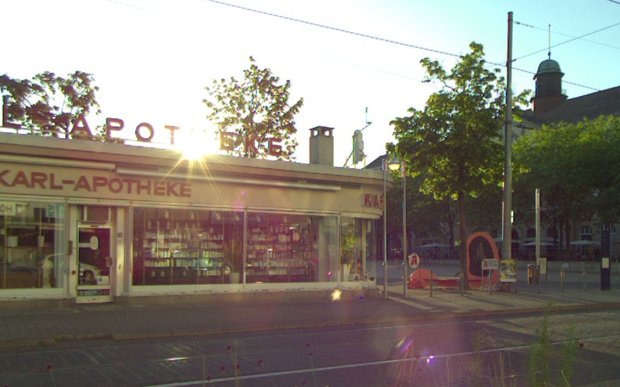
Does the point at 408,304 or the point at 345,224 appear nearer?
the point at 408,304

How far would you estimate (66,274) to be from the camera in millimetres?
14309

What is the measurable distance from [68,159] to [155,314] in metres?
4.57

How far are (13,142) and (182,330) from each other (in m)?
6.68

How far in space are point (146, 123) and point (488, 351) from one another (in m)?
10.7

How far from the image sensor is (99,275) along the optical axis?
49.6ft

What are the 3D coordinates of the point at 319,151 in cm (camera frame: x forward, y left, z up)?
(1920, -29, 132)

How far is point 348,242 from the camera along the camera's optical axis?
64.3 feet

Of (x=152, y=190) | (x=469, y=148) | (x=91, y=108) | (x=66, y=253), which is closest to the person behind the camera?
(x=66, y=253)

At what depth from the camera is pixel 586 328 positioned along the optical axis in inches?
428

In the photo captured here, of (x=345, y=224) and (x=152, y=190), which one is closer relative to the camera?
(x=152, y=190)

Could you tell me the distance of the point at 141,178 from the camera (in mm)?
15238

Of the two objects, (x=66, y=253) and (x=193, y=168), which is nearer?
(x=66, y=253)

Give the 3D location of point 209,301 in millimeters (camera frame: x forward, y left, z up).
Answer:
(15178, 2723, -2792)

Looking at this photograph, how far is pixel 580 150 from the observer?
4836 centimetres

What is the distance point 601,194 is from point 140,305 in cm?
4042

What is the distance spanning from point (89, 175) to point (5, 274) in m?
3.14

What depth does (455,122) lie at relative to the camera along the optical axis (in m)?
22.5

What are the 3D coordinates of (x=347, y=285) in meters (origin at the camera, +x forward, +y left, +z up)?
(18.61, -1.22, -2.88)

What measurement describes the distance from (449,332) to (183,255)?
26362 millimetres

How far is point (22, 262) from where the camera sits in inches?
558

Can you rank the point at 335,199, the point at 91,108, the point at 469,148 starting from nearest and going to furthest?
the point at 335,199 < the point at 469,148 < the point at 91,108

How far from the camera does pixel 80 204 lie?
14650 mm
